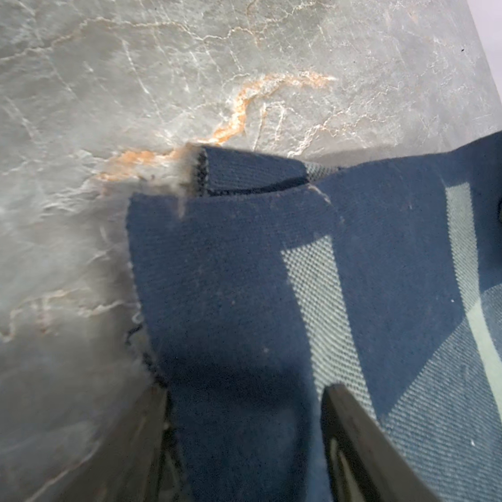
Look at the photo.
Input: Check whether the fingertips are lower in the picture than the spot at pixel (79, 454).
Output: no
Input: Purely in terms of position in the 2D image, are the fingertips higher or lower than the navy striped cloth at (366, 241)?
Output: lower
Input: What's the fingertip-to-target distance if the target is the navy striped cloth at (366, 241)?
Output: 0.095 m
